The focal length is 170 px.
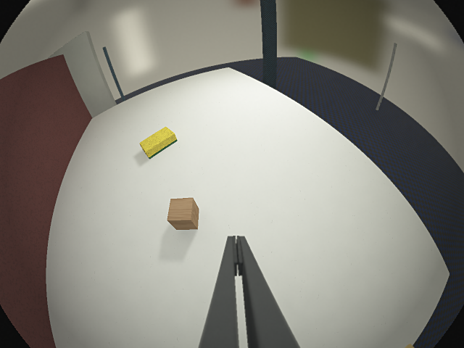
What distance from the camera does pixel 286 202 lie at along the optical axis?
327 millimetres

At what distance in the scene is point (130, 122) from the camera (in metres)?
0.639

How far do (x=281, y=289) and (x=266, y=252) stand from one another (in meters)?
0.073

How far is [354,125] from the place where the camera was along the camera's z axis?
5.520 feet

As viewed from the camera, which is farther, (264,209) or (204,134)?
(204,134)

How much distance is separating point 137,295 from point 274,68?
280.0 centimetres

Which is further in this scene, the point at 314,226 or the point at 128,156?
the point at 128,156

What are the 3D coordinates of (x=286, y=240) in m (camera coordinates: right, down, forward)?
(0.100, 0.123, 0.275)

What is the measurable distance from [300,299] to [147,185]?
0.424m

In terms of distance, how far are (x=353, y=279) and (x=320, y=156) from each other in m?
0.313

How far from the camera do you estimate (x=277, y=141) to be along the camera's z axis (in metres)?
0.452

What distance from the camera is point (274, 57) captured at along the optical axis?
199.6 centimetres

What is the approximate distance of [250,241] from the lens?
0.283m

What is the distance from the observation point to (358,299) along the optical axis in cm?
17.3

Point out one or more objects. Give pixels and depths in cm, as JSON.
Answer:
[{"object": "cube", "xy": [183, 213], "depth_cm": 27.9}, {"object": "sponge", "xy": [158, 142], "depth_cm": 45.0}]

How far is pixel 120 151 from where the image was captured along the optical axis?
506 millimetres

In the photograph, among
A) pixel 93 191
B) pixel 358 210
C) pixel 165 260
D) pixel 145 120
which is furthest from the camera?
pixel 145 120

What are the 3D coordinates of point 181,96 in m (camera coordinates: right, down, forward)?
(-0.258, -0.394, 0.747)
